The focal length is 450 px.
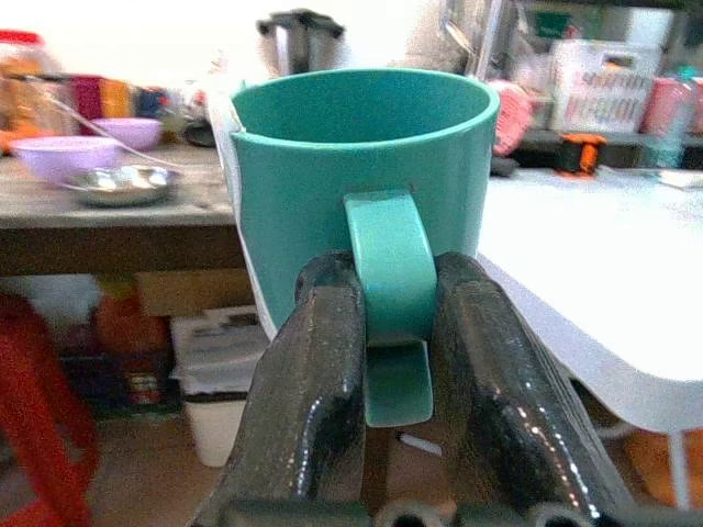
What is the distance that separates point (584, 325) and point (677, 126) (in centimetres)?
85.8

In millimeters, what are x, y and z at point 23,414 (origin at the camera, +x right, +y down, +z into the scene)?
(-604, 289, 821)

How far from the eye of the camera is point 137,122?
1036 millimetres

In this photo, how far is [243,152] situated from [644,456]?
1143mm

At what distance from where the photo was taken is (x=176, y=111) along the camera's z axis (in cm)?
113.9

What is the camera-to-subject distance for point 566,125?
981 millimetres

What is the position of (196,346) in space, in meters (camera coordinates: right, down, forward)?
(-0.373, 0.213, 1.072)

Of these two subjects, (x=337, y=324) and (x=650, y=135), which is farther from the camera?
(x=650, y=135)

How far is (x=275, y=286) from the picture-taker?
12.3 centimetres

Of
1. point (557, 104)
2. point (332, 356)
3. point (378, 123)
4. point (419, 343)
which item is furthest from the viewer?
point (557, 104)

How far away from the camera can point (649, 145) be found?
994 mm

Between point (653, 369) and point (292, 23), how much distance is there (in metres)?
0.893

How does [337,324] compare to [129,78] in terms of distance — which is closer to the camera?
[337,324]

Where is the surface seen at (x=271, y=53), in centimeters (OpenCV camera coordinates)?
(-18.6, -47.9, 104.2)

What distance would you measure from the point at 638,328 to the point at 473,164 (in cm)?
32.7

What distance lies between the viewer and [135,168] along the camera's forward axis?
71.2cm

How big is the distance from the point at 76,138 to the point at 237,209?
0.811 m

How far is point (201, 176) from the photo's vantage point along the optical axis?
0.799 metres

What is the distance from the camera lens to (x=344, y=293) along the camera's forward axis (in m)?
0.075

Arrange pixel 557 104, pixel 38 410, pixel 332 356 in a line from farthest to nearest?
pixel 557 104, pixel 38 410, pixel 332 356

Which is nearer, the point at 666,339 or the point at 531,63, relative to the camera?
the point at 666,339

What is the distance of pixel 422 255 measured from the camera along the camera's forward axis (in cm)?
8.3

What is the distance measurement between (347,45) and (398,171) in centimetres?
106.3
